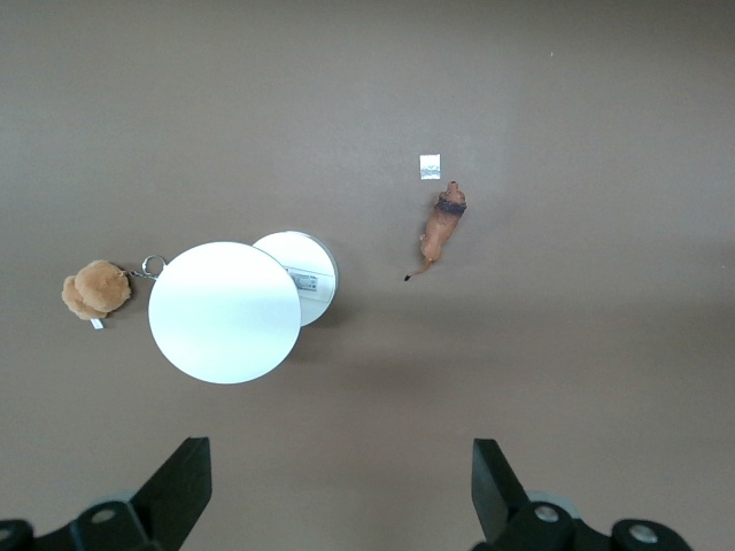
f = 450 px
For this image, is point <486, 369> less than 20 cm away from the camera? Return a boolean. False
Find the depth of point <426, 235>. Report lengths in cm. 51.9
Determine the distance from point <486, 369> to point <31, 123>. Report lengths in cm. 64.7
